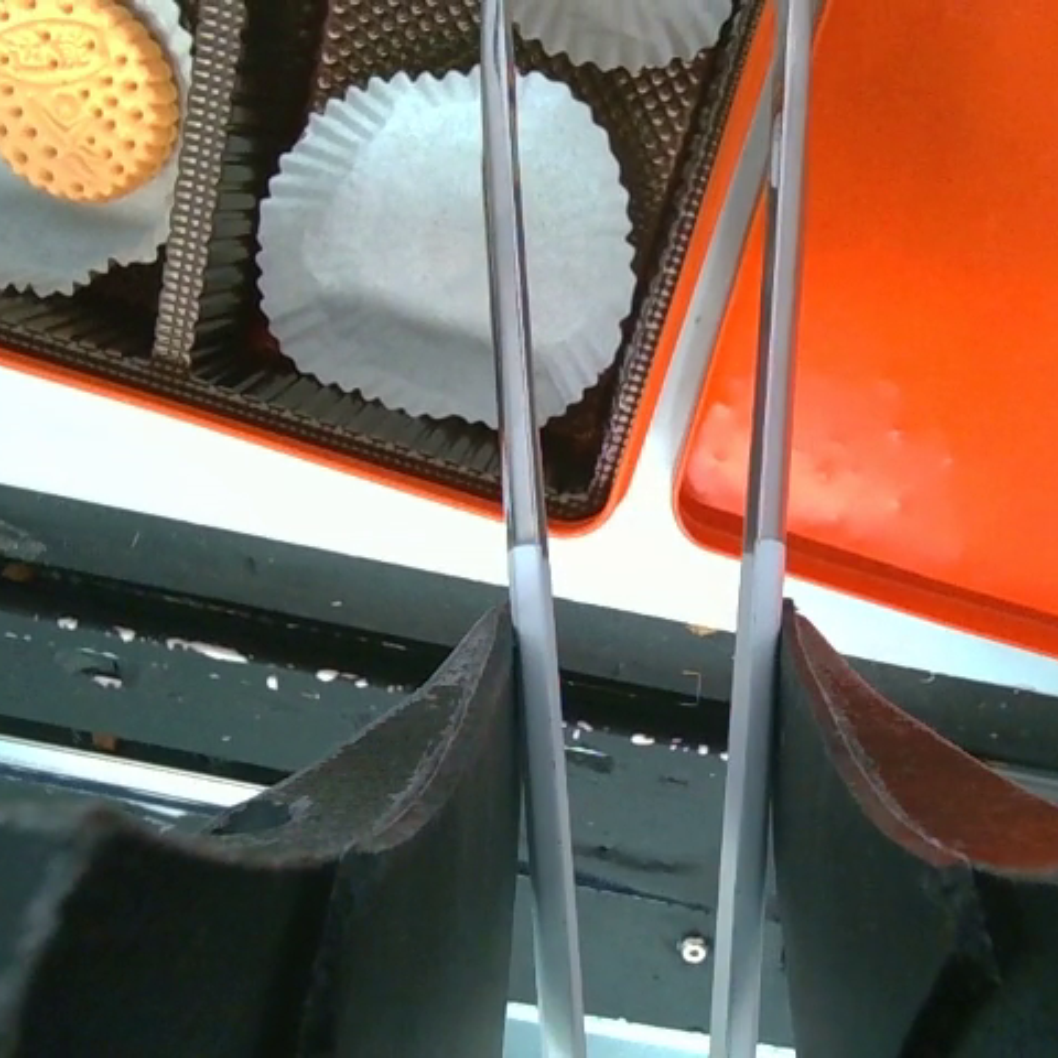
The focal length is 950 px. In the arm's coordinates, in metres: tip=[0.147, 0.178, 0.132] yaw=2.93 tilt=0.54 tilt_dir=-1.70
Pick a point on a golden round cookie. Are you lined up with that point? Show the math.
Golden round cookie: pixel (73, 98)
Spot straight below the gripper: (676, 441)
Error right in the picture ≈ -0.142 m
Error up in the picture ≈ 0.086 m
Picture right, in the arm's axes = (cos(yaw), sin(yaw)) = (cos(2.93), sin(2.93)) = (-0.978, 0.210)
Picture up, in the arm's axes = (-sin(yaw), cos(yaw)) = (-0.210, -0.978)
Move = error right × picture right + error up × picture up = -0.142 × (-0.978, 0.210) + 0.086 × (-0.210, -0.978) = (0.121, -0.114) m
New position = tip + move = (0.147, 0.178) + (0.121, -0.114) = (0.268, 0.064) m
Distance to move = √(0.121² + (-0.114)²) = 0.166 m
Lined up (within 0.02 m)? 0.166 ≥ 0.02, so no
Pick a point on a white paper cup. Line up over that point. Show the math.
White paper cup: pixel (371, 214)
Spot straight below the gripper: (676, 441)
Error right in the picture ≈ -0.076 m
Error up in the picture ≈ 0.059 m
Picture right, in the arm's axes = (cos(yaw), sin(yaw)) = (cos(2.93), sin(2.93)) = (-0.978, 0.210)
Picture up, in the arm's axes = (-sin(yaw), cos(yaw)) = (-0.210, -0.978)
Move = error right × picture right + error up × picture up = -0.076 × (-0.978, 0.210) + 0.059 × (-0.210, -0.978) = (0.062, -0.074) m
New position = tip + move = (0.147, 0.178) + (0.062, -0.074) = (0.209, 0.104) m
Distance to move = √(0.062² + (-0.074)²) = 0.097 m
Lined up before moving (within 0.02 m)? 0.097 ≥ 0.02, so no
